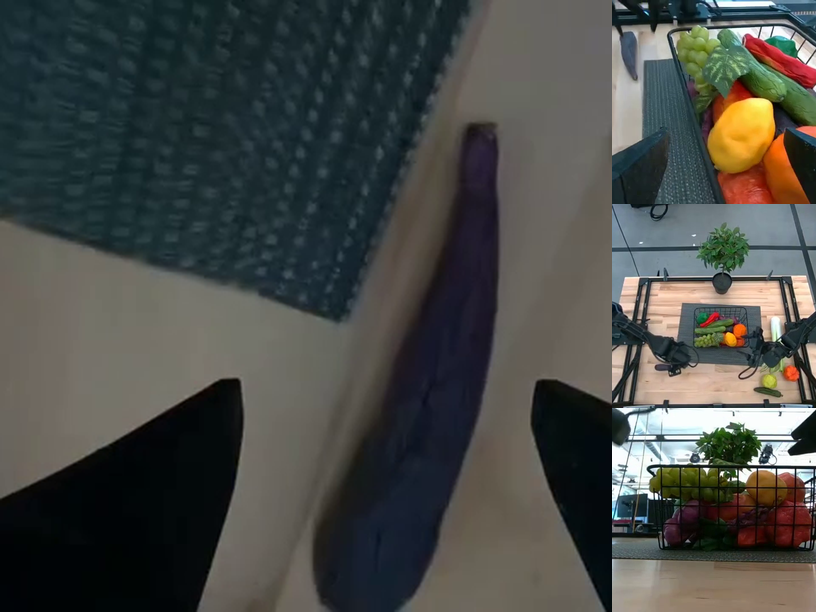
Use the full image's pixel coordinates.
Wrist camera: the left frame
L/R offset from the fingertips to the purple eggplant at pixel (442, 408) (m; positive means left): -0.02
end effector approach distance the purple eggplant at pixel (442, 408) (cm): 6
